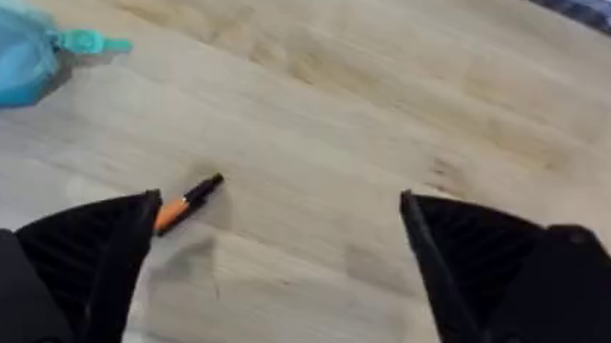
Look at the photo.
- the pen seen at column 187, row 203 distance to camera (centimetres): 39
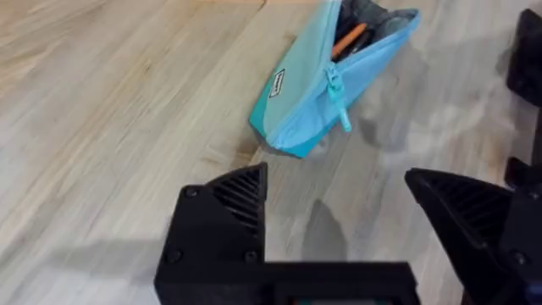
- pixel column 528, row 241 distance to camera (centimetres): 16
